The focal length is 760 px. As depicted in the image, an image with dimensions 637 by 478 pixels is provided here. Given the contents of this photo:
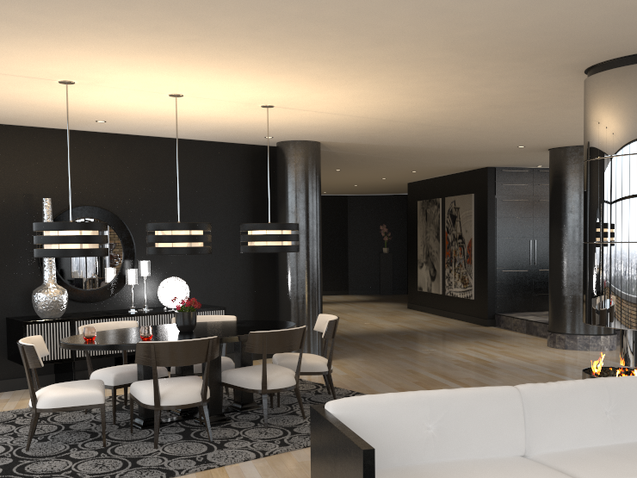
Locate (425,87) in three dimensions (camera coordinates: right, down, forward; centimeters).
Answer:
(86, -121, 614)

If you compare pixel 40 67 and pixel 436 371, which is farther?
pixel 436 371

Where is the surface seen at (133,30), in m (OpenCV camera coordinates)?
(-1.06, -1.19, 4.47)

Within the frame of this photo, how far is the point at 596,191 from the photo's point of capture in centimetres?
532

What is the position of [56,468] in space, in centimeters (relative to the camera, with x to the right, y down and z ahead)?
(-176, 154, 509)

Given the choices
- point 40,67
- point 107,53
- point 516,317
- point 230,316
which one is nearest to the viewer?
point 107,53

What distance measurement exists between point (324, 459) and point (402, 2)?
7.58ft

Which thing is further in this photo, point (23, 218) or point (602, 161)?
point (23, 218)

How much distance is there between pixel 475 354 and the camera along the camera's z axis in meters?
9.86

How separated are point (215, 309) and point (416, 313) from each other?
741 centimetres

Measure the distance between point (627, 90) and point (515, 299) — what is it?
326 inches

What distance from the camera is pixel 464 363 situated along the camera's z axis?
9182mm

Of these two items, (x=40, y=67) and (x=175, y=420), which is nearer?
(x=40, y=67)

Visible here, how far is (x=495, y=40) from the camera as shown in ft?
15.5

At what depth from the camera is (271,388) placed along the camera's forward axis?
20.1ft

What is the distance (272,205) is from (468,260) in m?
5.00

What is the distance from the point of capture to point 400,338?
37.8 feet

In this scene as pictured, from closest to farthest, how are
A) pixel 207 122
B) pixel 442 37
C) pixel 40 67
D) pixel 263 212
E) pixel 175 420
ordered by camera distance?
1. pixel 442 37
2. pixel 40 67
3. pixel 175 420
4. pixel 207 122
5. pixel 263 212

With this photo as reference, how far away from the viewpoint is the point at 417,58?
5.18m

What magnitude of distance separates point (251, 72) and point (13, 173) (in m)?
3.60

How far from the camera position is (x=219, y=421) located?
621 centimetres

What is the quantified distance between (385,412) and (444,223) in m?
11.5

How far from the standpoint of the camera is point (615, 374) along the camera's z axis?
532 centimetres
